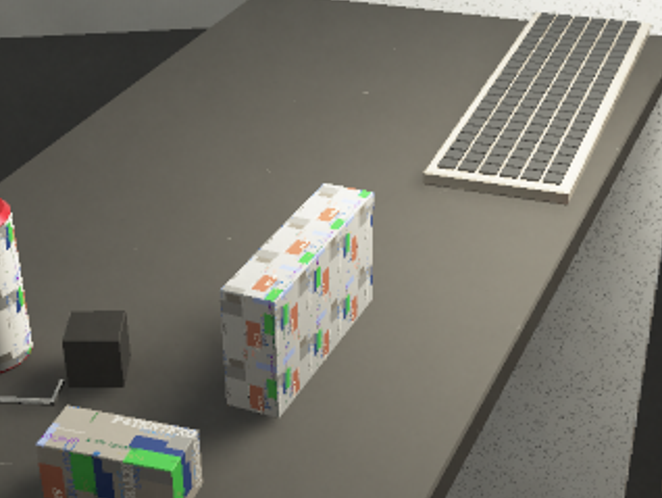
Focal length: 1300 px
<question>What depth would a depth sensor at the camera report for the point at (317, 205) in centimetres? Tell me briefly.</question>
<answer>95.8cm.</answer>
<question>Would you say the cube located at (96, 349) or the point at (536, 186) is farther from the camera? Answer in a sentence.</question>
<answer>The farther one is the point at (536, 186).</answer>
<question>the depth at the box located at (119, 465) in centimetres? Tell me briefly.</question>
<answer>About 78.1cm.</answer>
